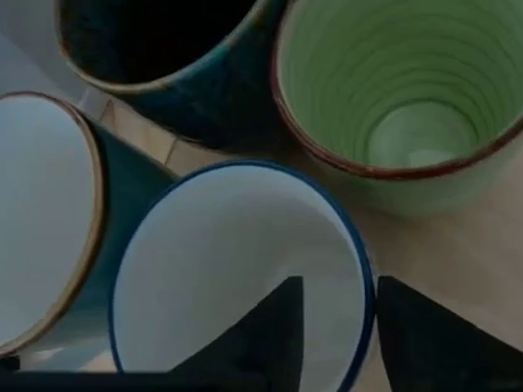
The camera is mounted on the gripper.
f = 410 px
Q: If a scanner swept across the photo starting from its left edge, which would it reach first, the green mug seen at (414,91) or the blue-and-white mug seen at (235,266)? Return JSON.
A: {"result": "the blue-and-white mug"}
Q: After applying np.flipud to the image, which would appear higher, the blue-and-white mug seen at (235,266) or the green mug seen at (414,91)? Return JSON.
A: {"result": "the blue-and-white mug"}
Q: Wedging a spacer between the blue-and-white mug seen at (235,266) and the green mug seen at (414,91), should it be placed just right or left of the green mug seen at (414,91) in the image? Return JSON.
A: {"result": "left"}
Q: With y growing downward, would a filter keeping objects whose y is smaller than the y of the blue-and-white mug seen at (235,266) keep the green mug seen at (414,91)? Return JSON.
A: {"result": "yes"}
